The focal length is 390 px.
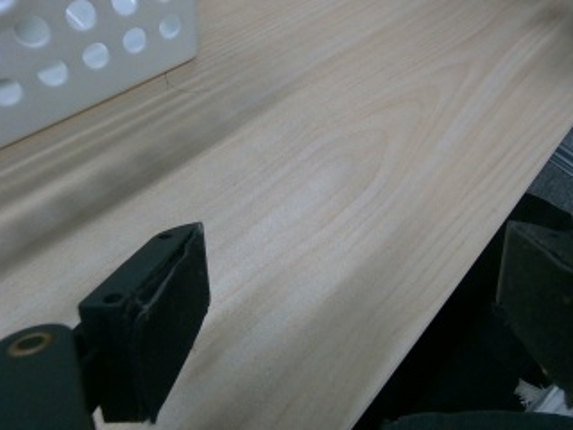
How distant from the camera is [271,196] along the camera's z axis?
0.15 metres

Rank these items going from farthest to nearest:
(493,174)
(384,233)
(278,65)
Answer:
1. (278,65)
2. (493,174)
3. (384,233)

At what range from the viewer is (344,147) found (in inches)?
6.36

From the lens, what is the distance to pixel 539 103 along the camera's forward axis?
0.627 feet

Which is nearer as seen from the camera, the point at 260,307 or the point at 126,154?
the point at 260,307

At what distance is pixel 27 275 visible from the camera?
0.404ft

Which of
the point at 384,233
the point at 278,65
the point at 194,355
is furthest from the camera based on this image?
the point at 278,65

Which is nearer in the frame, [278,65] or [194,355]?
[194,355]

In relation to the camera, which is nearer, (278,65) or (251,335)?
(251,335)

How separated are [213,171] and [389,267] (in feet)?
0.24

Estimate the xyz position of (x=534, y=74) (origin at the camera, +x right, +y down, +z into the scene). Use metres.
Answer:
(0.138, -0.078, 0.203)

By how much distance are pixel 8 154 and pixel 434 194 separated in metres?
0.16

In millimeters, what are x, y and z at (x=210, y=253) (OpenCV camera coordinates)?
(-25, 13, 132)

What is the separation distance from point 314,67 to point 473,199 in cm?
9.6

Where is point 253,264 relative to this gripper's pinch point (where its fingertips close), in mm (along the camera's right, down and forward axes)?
(-31, 9, 20)

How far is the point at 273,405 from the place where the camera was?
0.11 metres

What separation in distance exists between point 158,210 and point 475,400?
171 millimetres

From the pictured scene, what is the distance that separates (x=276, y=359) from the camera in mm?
117

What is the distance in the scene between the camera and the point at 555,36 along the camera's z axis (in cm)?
22.4

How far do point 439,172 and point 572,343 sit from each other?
0.338 feet

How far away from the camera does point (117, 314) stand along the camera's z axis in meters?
0.07

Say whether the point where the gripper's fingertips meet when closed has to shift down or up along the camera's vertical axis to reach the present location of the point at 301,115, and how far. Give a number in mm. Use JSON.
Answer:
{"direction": "up", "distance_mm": 51}

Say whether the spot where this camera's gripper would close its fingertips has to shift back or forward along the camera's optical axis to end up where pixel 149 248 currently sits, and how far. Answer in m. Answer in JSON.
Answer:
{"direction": "back", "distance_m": 0.028}

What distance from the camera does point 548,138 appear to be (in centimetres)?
17.8

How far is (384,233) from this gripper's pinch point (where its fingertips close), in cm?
3.4

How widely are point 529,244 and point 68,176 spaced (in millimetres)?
143

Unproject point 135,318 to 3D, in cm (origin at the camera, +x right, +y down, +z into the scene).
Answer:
(-2.5, 1.7, 6.8)
